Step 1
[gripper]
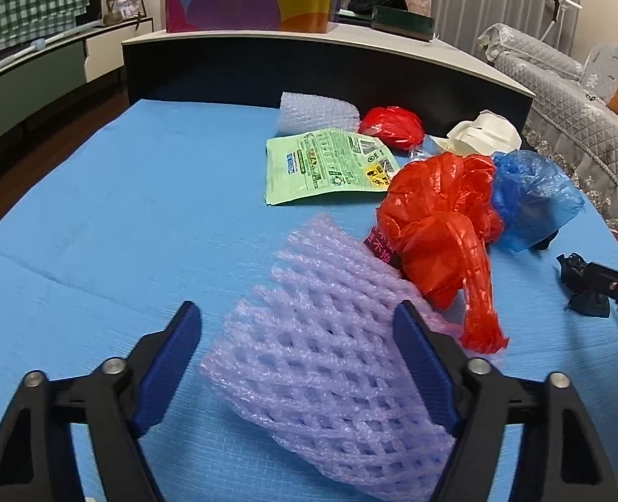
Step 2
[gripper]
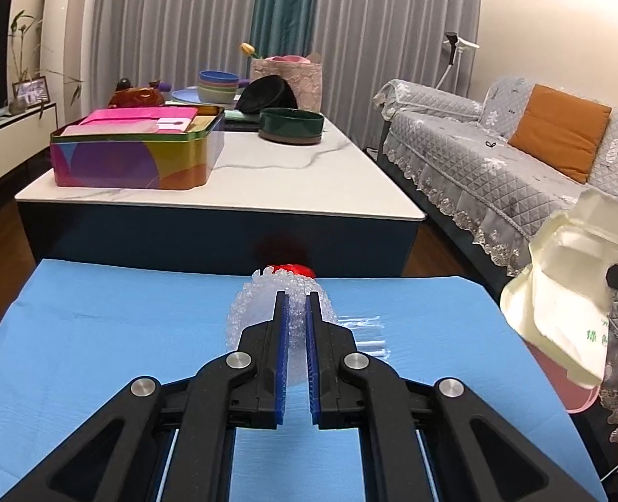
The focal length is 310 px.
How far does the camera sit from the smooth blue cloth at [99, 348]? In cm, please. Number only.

25.9

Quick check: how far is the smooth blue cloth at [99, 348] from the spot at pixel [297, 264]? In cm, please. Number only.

25.9

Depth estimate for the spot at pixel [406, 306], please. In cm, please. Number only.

39.2

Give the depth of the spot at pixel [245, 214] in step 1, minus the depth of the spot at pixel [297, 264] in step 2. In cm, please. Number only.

-17.0

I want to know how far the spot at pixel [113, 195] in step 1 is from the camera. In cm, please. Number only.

22.0

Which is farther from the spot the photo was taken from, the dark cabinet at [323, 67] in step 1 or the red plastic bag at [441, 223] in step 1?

dark cabinet

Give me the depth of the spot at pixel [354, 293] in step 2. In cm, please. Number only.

40.2

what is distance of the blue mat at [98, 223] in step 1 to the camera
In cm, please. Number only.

19.7

